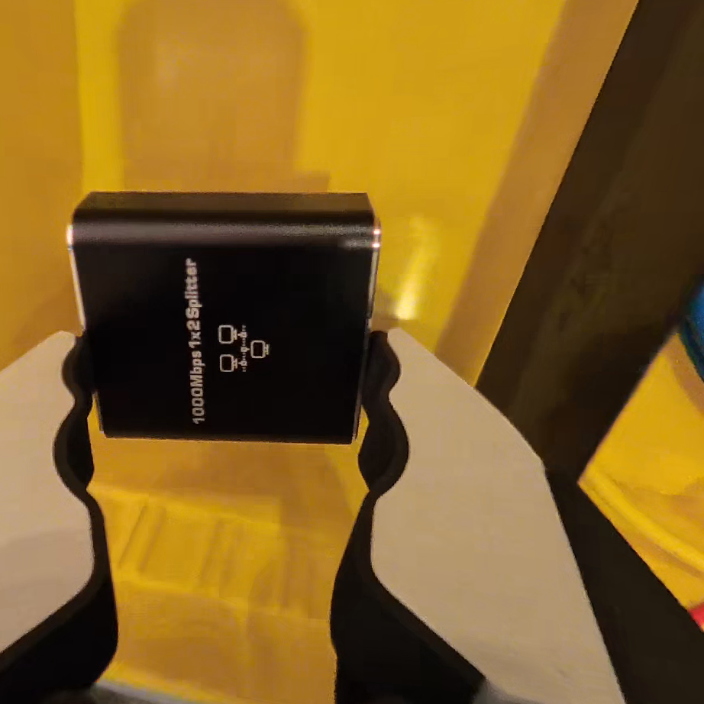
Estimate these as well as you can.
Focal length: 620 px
camera to the spot at pixel (69, 95) distance pls
15.6 centimetres
Determine whether the spot at pixel (456, 40) is located at a distance greater than 7 centimetres from the camera. (yes/no)
yes
Estimate the camera's range to the spot at pixel (88, 153).
17.1 centimetres
am i right that the spot at pixel (479, 686) is further from camera than the spot at pixel (129, 465)
(yes/no)
no
If you measured straight from the spot at pixel (456, 40) to the spot at pixel (224, 385) with a ruler, what would you get?
9.9 centimetres
How much distance separates the camera from the spot at pixel (187, 404)?
12.7 centimetres
Estimate how far from the lens the spot at pixel (224, 385) is.
12.5 centimetres
